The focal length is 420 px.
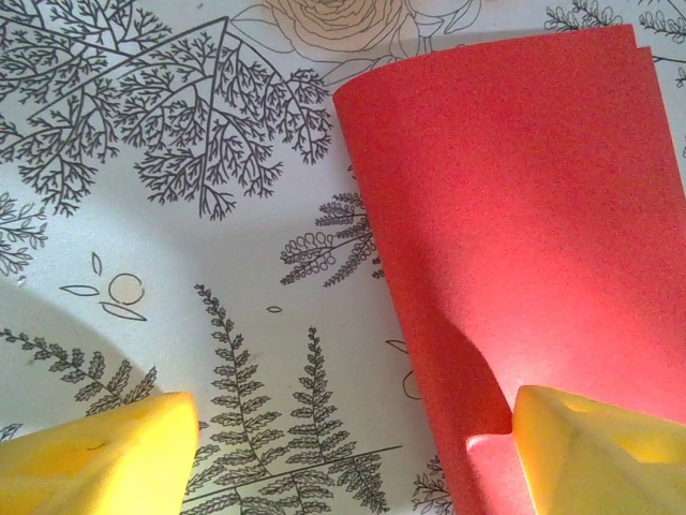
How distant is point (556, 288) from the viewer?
0.10 m

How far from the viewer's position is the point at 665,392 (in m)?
0.11

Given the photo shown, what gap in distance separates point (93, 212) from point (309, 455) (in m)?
0.08

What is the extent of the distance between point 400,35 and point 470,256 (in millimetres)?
60

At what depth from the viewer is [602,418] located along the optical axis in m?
0.07

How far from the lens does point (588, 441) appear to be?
66mm

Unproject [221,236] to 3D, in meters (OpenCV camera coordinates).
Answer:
(-0.029, -0.005, 0.098)

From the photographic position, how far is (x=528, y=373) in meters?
0.10

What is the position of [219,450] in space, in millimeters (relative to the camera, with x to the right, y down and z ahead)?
(-30, 45, 97)

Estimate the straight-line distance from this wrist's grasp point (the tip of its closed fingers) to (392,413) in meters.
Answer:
0.01

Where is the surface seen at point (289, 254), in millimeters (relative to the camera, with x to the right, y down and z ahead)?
(-14, -1, 101)

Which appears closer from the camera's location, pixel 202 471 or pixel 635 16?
pixel 202 471

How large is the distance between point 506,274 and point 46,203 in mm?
106

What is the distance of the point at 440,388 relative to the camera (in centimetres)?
9.3

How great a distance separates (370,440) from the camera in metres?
0.10

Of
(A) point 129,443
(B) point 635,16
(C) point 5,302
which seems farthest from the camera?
(B) point 635,16

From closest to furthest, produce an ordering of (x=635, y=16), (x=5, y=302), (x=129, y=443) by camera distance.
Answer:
(x=129, y=443), (x=5, y=302), (x=635, y=16)

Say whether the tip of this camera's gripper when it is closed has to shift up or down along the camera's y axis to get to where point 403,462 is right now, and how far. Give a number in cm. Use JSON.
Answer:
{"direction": "down", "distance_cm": 1.7}

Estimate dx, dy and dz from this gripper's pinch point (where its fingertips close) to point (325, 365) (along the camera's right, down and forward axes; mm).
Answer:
(-7, -8, 8)

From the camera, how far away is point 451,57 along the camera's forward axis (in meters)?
0.10

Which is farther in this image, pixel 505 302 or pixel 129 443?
pixel 505 302

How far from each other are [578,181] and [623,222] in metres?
0.02

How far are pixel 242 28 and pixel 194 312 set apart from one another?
2.71 inches

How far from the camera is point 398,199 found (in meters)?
0.09

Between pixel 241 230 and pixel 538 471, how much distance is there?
8.2 cm

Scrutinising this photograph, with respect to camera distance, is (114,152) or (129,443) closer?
(129,443)

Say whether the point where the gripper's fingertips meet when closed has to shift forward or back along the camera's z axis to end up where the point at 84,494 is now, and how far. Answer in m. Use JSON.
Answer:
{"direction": "back", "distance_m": 0.036}
